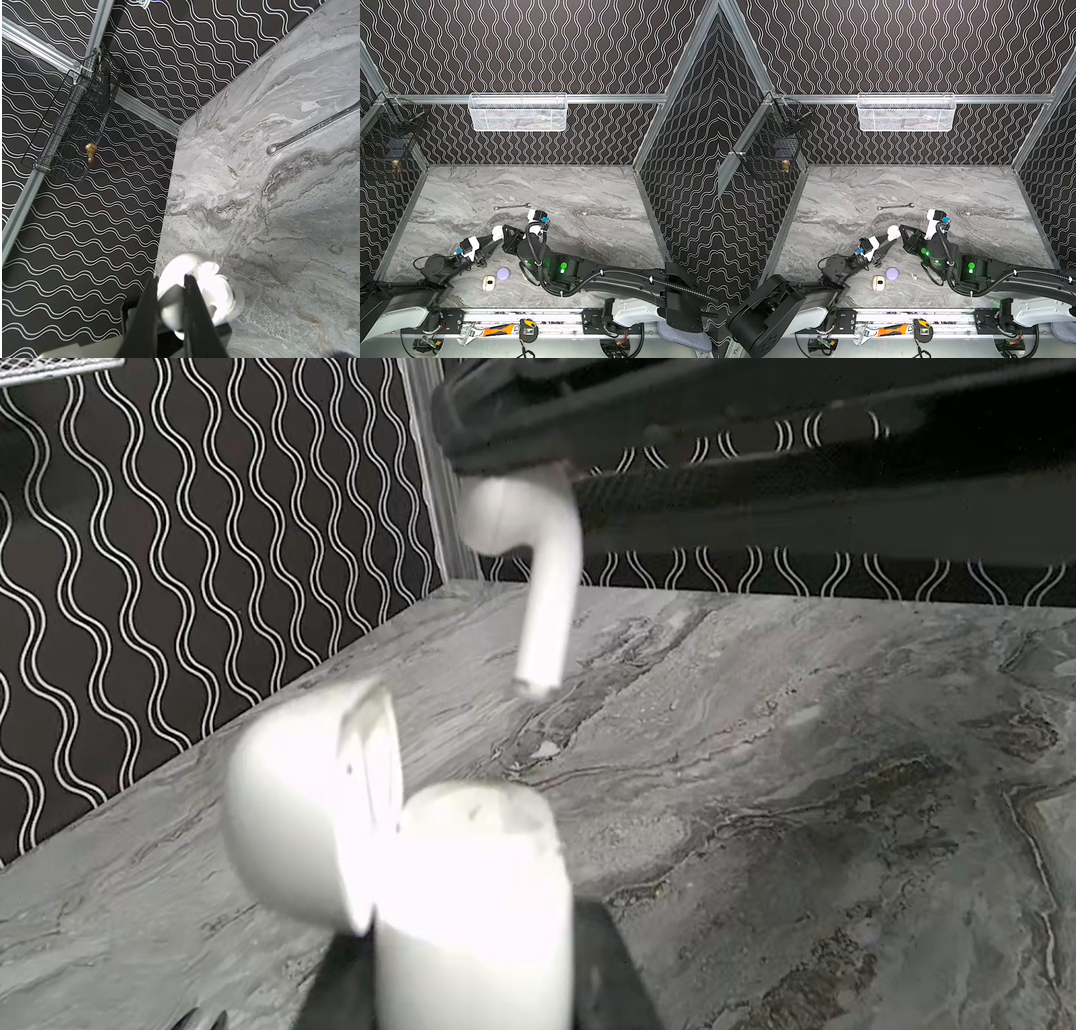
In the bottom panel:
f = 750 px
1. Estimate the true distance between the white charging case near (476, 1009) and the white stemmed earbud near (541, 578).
Approximately 4.7 cm
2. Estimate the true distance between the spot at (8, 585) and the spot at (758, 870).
Approximately 55.9 cm
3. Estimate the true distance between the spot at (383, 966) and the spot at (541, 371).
Approximately 6.4 cm
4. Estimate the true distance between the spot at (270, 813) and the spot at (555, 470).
Approximately 5.1 cm
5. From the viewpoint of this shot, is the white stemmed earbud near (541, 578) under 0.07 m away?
No
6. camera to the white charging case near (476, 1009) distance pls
Approximately 7.6 cm
